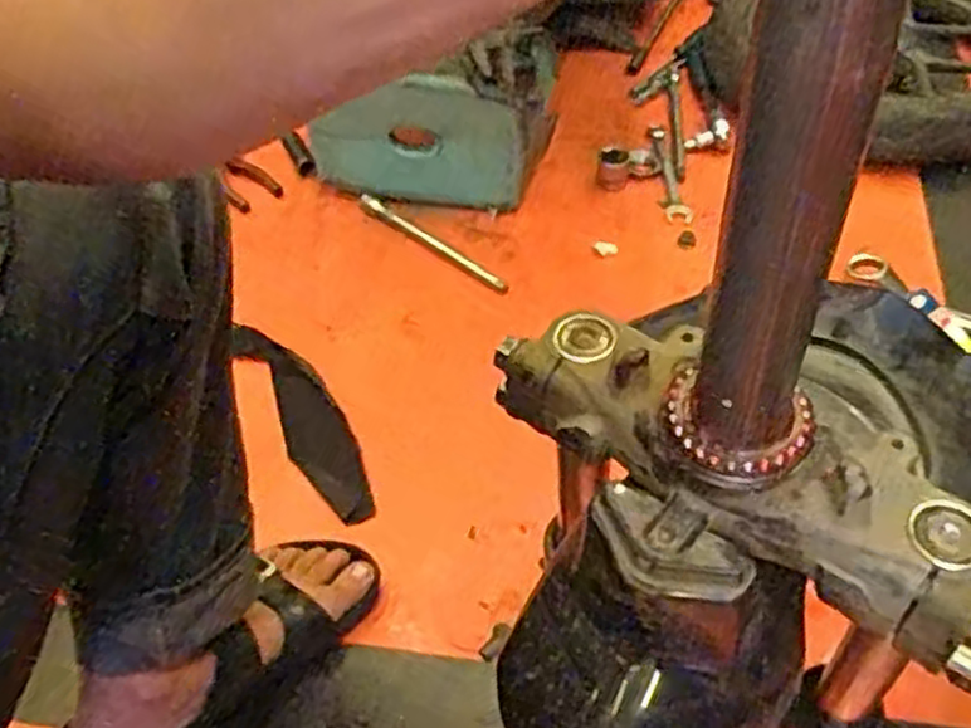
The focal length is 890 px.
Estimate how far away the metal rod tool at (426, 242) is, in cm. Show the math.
Edge pixels: (358, 198), (508, 289)
Real size parallel to the image plane ~ 21.7 cm
Size in pixels = sqrt((508 - 358)**2 + (289 - 198)**2) = 175 px
Depth = focal length * real size / size in pixels = 890 * 21.7 / 175 = 110.4 cm
